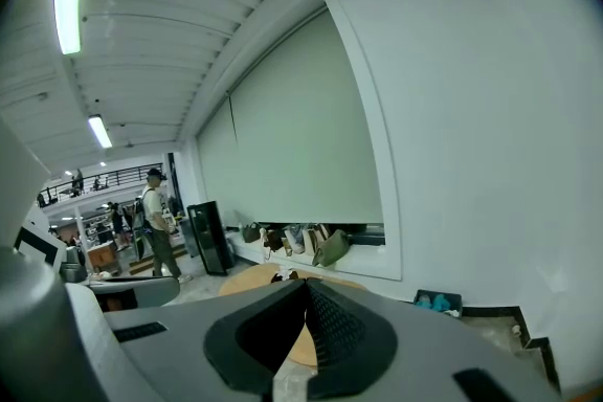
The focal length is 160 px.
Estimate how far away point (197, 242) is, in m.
1.906
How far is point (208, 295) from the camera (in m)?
1.478
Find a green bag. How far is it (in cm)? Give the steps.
Pixel: (336, 245)
Edge pixels: (313, 265), (347, 237)
Span in the image = √((347 - 313)² + (265 - 237)²) = 44 px
Physical span ≈ 35.6 cm
Distance from the camera = focal length × physical span / span in the image = 160 × 35.6 / 44 = 129.5 cm
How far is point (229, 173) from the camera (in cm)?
228.9
